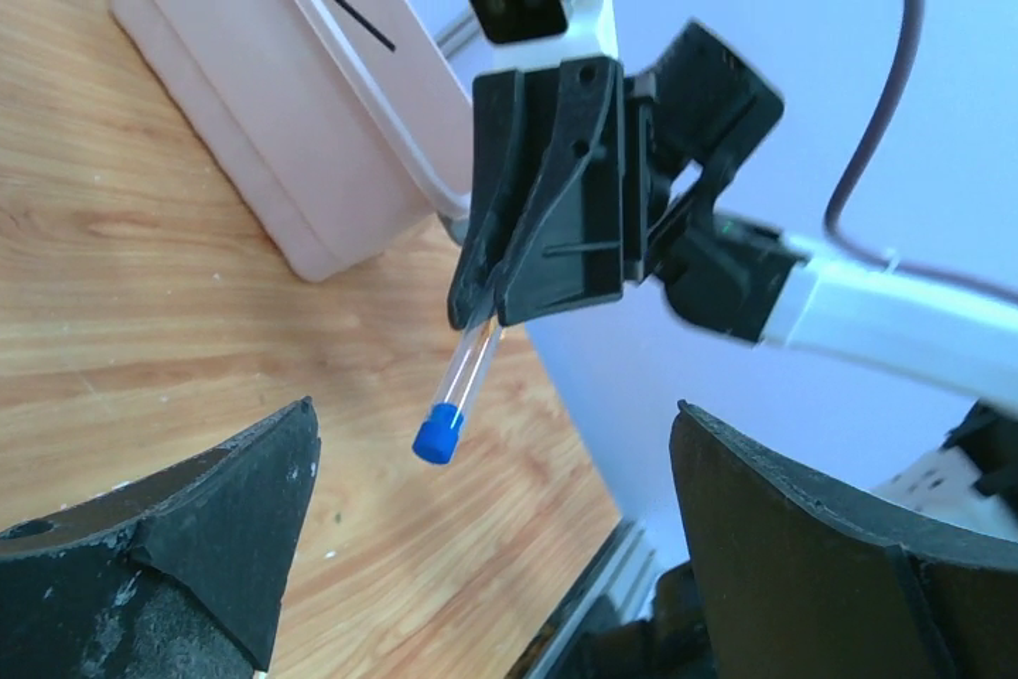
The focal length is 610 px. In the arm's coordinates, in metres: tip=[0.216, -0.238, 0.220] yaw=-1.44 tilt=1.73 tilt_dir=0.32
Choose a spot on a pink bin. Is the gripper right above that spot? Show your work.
Pink bin: at (330, 116)
Spot straight below the gripper: (56, 671)
Gap right in the picture ≈ -0.056 m (as if seen from straight overhead; perspective puts the point's pixel right of the landing spot)
Gap up in the picture ≈ 0.297 m
Picture right, in the arm's axes = (cos(yaw), sin(yaw)) = (cos(-1.44), sin(-1.44)) = (0.130, -0.991)
Picture up, in the arm's axes = (-sin(yaw), cos(yaw)) = (0.991, 0.130)
Move = gap right × picture right + gap up × picture up = -0.056 × (0.130, -0.991) + 0.297 × (0.991, 0.130) = (0.287, 0.094) m
New position = tip + move = (0.216, -0.238) + (0.287, 0.094) = (0.503, -0.144) m
Length of the move = √(0.287² + 0.094²) = 0.302 m
Lined up (within 0.02 m)? 0.302 ≥ 0.02, so no
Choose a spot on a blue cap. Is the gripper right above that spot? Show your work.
Blue cap: at (439, 434)
Spot straight below the gripper: (56, 671)
Gap right in the picture ≈ 0.013 m
Gap up in the picture ≈ 0.024 m
Picture right, in the arm's axes = (cos(yaw), sin(yaw)) = (cos(-1.44), sin(-1.44)) = (0.130, -0.991)
Picture up, in the arm's axes = (-sin(yaw), cos(yaw)) = (0.991, 0.130)
Move = gap right × picture right + gap up × picture up = 0.013 × (0.130, -0.991) + 0.024 × (0.991, 0.130) = (0.025, -0.010) m
New position = tip + move = (0.216, -0.238) + (0.025, -0.010) = (0.241, -0.248) m
Length of the move = √(0.025² + (-0.010)²) = 0.027 m
Lined up (within 0.02 m)? 0.027 ≥ 0.02, so no
